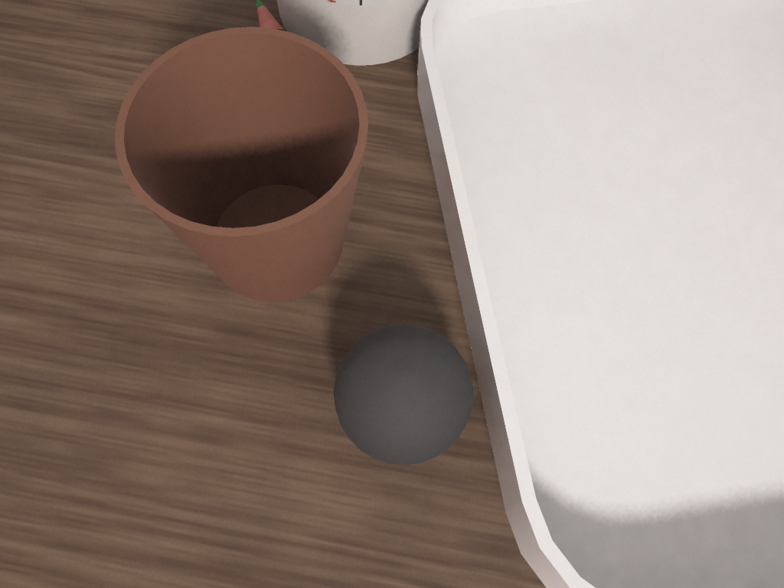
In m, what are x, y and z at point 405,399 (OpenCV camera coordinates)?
(0.005, 0.036, 0.245)

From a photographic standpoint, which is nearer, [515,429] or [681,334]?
[515,429]

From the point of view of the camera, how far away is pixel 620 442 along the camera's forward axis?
28.9cm

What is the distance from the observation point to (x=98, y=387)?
0.297 m

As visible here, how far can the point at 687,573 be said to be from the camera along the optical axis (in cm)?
27.0

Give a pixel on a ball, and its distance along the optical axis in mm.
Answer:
(403,394), 245 mm

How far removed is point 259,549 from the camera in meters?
0.274

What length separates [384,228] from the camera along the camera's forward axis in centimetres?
32.8

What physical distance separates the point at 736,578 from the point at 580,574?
0.191 feet

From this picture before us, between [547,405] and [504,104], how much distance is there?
150mm

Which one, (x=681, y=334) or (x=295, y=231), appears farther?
(x=681, y=334)

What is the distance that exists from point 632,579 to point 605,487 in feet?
0.111

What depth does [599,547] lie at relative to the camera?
27.3cm

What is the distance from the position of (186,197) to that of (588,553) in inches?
8.23

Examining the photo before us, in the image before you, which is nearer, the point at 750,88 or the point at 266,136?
the point at 266,136

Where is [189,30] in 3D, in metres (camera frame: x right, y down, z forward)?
(-0.104, -0.135, 0.371)

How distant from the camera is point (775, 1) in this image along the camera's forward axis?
38.0cm

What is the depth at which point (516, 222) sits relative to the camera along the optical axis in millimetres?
327
